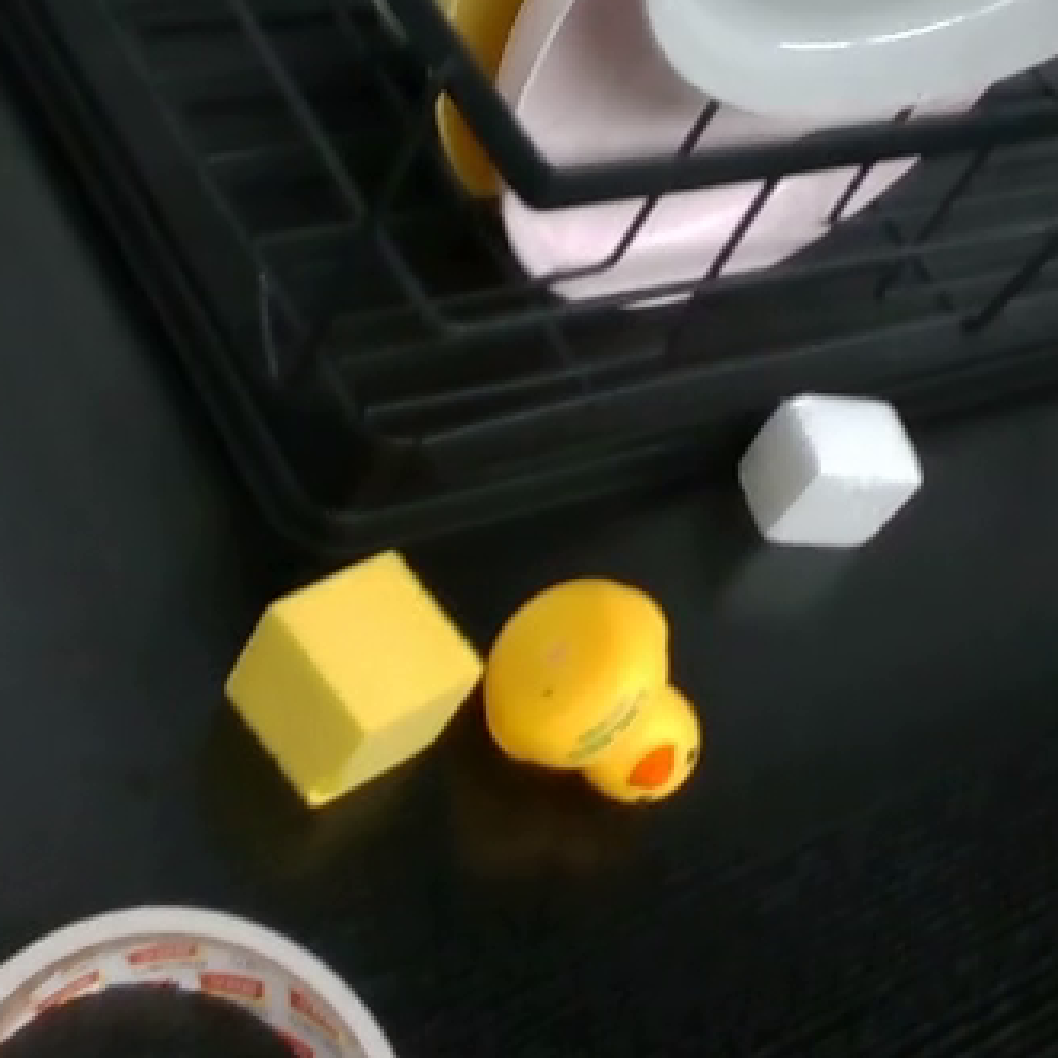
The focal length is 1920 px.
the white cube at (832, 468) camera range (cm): 51.9
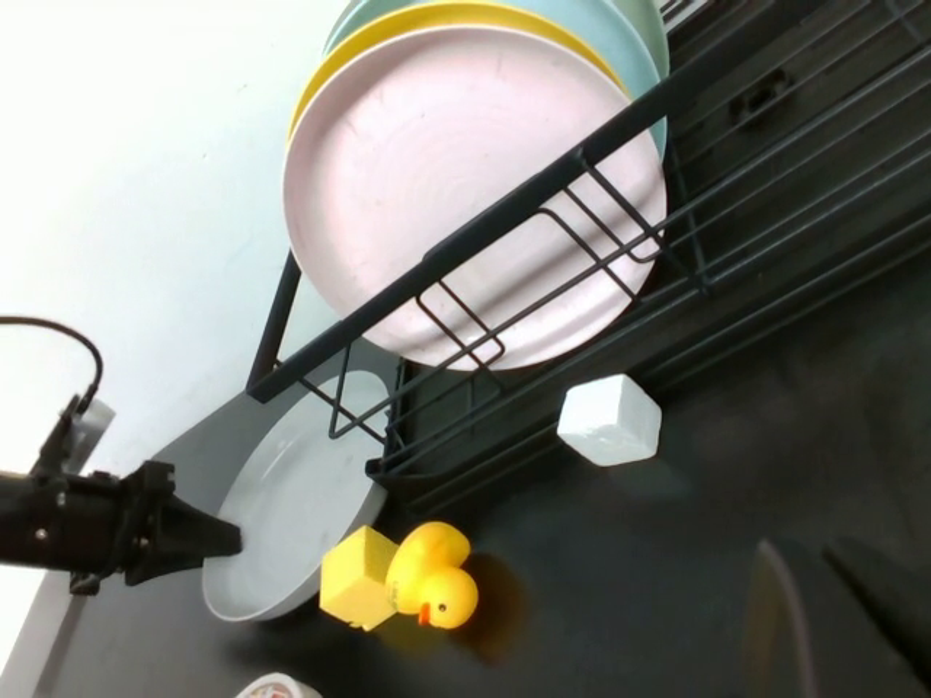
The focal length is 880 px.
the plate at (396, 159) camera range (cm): 43.6
